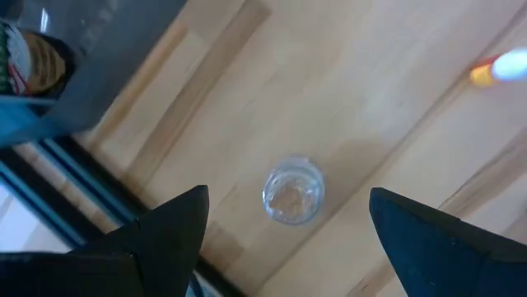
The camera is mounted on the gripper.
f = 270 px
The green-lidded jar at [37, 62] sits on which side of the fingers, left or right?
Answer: left
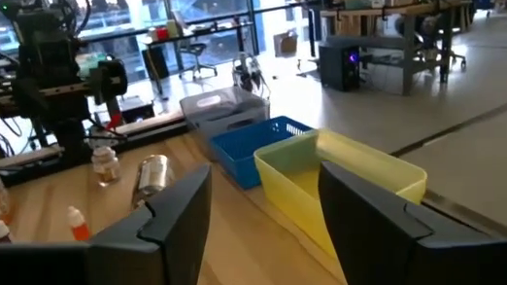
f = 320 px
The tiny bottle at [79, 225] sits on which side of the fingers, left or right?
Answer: left
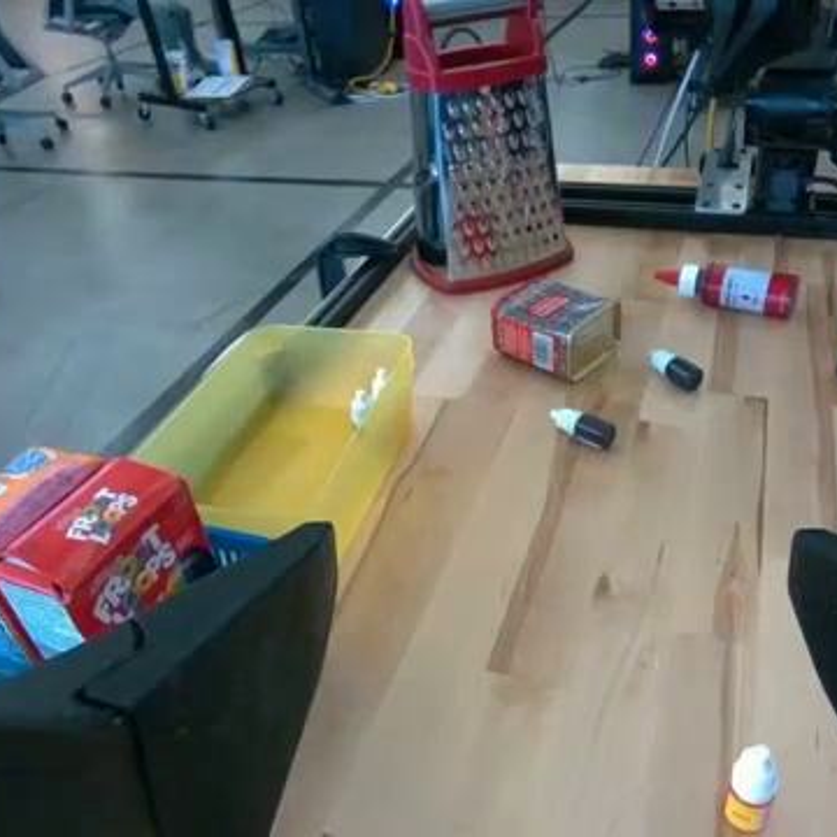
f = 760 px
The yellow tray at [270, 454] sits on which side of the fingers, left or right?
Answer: left
